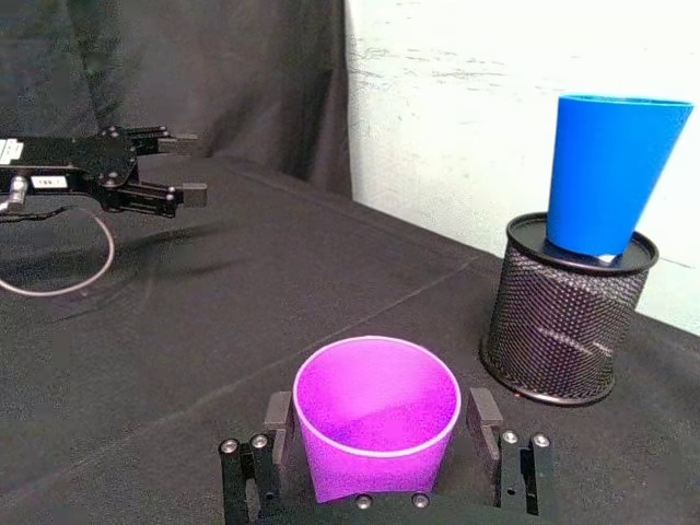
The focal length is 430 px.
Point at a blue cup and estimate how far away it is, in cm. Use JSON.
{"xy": [616, 142], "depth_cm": 20.9}
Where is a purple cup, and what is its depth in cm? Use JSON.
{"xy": [377, 401], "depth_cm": 17.5}
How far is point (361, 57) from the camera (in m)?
0.909
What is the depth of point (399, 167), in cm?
90.8
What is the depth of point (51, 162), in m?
0.316
